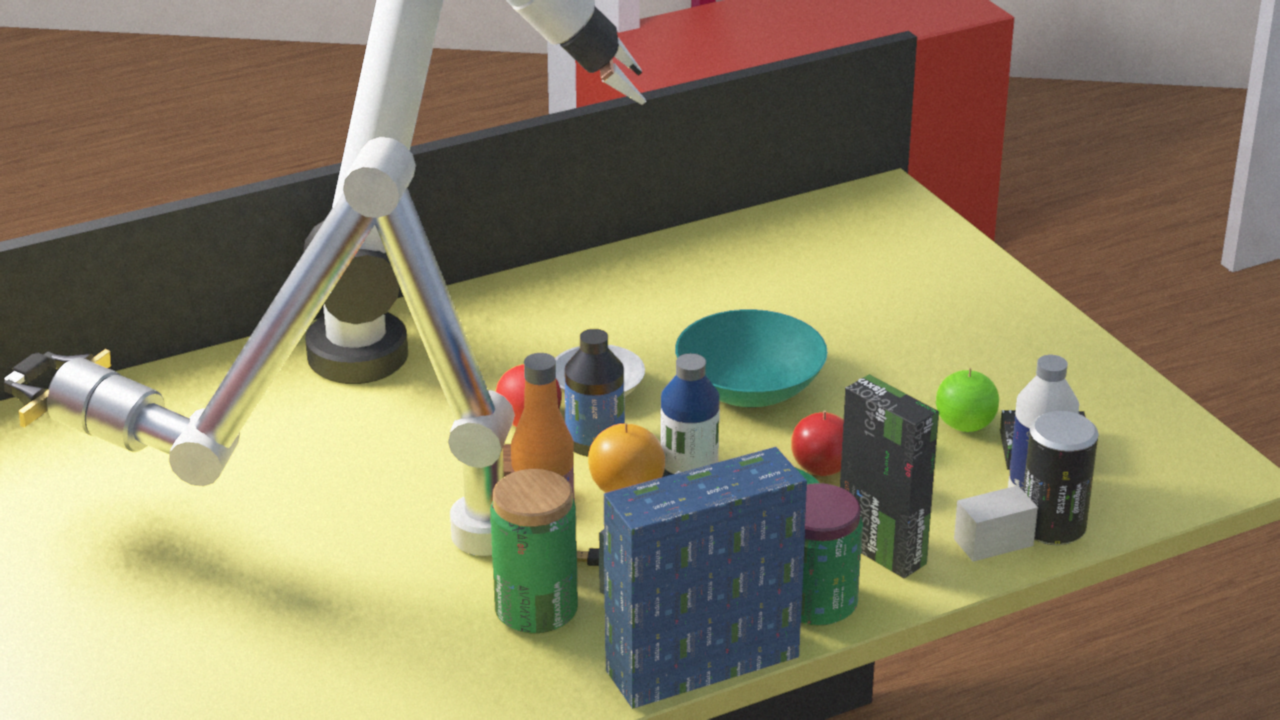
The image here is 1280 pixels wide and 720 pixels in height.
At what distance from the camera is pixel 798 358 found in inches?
103.30

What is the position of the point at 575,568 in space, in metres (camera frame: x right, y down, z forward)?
(-0.061, 0.196, 2.247)

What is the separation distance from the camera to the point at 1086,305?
445.0cm

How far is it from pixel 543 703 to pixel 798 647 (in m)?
0.244

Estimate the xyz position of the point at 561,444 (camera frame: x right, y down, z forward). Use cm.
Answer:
(-7.4, 8.0, 226.1)

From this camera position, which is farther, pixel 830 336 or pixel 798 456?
pixel 830 336

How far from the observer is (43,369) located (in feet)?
7.828

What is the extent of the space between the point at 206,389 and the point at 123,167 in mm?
2410

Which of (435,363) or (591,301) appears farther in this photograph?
(591,301)

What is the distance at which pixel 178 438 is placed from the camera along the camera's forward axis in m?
2.284

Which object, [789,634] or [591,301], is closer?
[789,634]

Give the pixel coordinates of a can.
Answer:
(1060, 475)

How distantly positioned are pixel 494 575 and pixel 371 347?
1.487ft

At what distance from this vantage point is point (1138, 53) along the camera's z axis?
17.011 feet

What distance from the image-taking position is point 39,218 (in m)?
4.729

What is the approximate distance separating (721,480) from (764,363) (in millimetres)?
536

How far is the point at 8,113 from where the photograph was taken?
5.108 meters

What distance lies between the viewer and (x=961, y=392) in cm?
250.2
